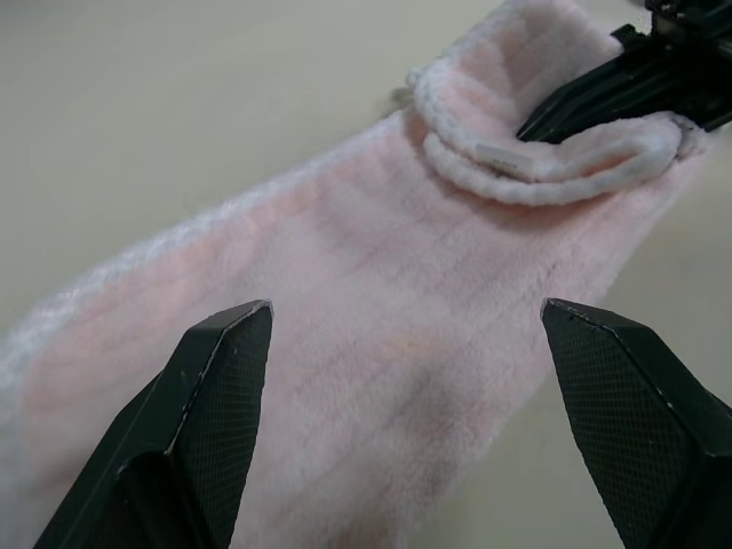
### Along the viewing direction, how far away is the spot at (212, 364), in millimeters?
Somewhere near 68 millimeters.

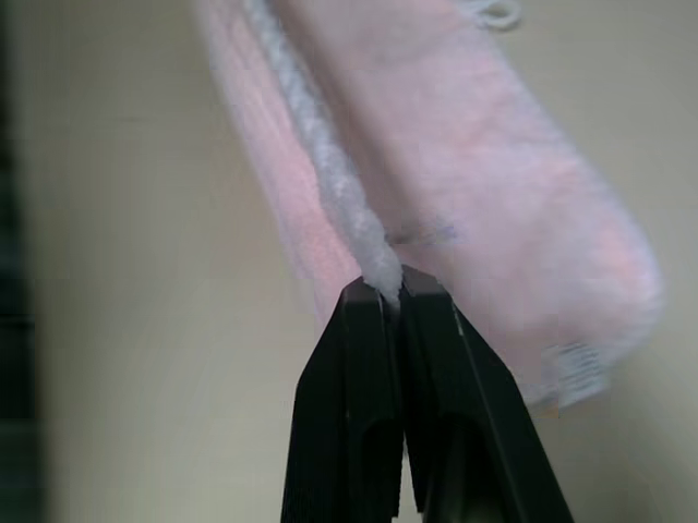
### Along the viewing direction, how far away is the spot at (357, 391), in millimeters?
Somewhere near 60 millimeters.

